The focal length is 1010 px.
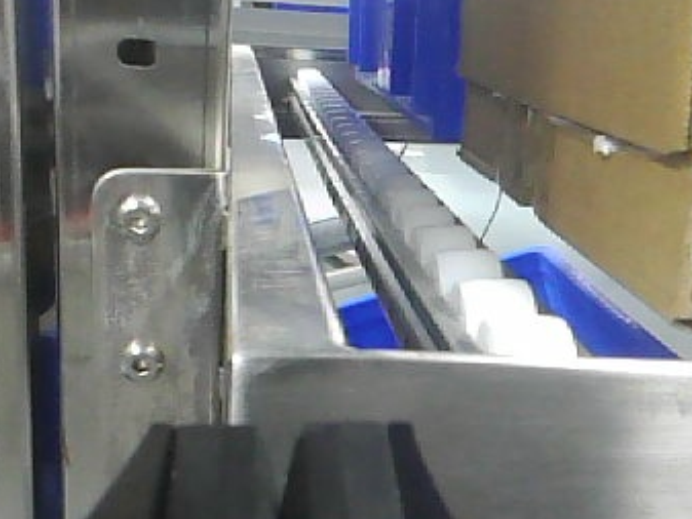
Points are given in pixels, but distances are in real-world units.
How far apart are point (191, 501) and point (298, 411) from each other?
0.09 metres

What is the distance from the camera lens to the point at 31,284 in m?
0.30

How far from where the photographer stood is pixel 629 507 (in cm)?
19.6

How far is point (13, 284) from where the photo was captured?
0.29m

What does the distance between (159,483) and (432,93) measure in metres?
0.59

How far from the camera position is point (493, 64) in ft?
1.71

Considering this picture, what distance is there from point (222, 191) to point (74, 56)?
0.06 m

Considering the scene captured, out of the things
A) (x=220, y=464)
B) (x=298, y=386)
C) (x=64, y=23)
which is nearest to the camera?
(x=220, y=464)

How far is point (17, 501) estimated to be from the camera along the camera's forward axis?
12.70 inches

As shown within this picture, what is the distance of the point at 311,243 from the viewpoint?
24.4cm

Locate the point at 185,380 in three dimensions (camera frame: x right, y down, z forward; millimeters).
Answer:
(-49, 37, 309)

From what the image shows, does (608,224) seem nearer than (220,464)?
No

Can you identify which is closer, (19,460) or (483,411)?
(483,411)

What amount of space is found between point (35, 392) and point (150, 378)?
39 millimetres

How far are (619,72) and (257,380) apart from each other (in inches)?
8.12

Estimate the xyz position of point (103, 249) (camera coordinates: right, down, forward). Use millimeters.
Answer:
(-71, -3, 291)

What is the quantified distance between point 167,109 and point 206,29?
2.5cm

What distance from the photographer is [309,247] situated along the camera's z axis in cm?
24.0

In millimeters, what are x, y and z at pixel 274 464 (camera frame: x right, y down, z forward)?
(-13, 35, 177)

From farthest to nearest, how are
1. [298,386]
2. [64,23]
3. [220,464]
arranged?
1. [64,23]
2. [298,386]
3. [220,464]

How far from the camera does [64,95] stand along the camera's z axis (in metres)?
0.27

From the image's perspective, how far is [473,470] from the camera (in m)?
0.19

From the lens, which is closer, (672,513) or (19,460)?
(672,513)
